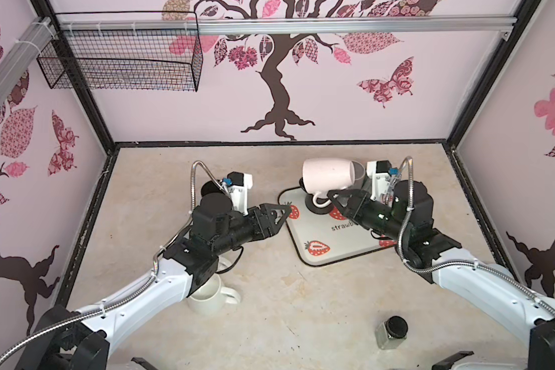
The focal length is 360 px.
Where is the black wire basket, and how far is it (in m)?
(172, 62), 0.830 m
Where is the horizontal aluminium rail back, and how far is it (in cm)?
(495, 25), 94.4 cm
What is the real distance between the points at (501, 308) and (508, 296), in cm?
2.0
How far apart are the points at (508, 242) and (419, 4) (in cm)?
70.2
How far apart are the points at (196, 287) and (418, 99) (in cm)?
94.7
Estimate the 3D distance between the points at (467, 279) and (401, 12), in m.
0.71
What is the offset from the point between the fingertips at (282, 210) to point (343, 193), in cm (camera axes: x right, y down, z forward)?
13.0, -3.8, -1.3
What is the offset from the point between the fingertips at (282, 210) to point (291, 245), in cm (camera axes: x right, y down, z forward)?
3.2, 11.1, 18.2
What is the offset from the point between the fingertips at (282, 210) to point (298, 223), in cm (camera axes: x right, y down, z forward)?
5.7, 6.0, 24.8
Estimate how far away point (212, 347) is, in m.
0.83
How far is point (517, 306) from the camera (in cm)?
47.7
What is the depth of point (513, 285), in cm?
51.1
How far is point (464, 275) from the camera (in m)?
0.55
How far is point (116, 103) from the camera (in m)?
1.14
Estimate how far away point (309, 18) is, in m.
0.95
